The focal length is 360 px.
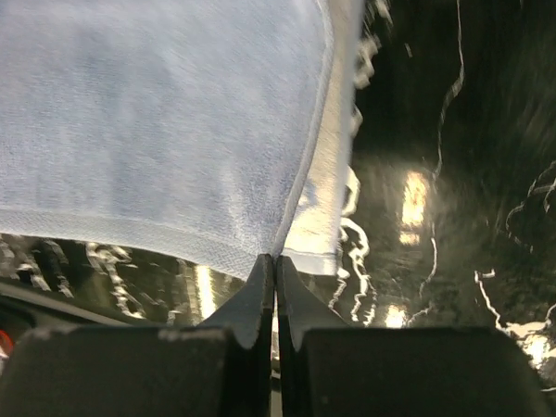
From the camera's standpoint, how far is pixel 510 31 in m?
0.157

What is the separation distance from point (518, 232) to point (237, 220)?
0.488 ft

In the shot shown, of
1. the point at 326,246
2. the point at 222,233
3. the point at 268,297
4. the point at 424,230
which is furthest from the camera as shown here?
the point at 326,246

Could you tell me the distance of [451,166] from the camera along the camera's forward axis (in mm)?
189

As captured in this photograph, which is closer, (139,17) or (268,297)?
(268,297)

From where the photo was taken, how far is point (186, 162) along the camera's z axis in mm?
182

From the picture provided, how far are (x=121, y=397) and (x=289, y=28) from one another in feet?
0.527

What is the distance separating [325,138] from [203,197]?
6.7 cm

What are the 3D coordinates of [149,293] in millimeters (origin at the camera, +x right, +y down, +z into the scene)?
(-117, 78, 330)

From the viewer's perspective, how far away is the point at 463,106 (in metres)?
0.176

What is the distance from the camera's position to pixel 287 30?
159 millimetres

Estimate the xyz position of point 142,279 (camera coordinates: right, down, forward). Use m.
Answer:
(-0.122, 0.064, 0.325)

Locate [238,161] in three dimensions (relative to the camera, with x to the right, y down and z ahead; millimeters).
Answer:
(-19, -22, 172)

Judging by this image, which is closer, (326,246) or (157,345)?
(157,345)

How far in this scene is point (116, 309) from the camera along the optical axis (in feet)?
1.185

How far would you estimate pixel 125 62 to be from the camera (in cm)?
18.0

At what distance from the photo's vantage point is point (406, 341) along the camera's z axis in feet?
0.107

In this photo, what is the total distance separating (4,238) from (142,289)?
17.9 cm

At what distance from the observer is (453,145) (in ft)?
0.607

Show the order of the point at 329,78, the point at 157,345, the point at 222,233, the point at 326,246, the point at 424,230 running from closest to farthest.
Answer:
the point at 157,345 < the point at 329,78 < the point at 222,233 < the point at 424,230 < the point at 326,246

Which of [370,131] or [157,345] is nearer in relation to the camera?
[157,345]

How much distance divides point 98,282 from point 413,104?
32.2cm

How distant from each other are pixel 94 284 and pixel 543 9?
1.280 ft
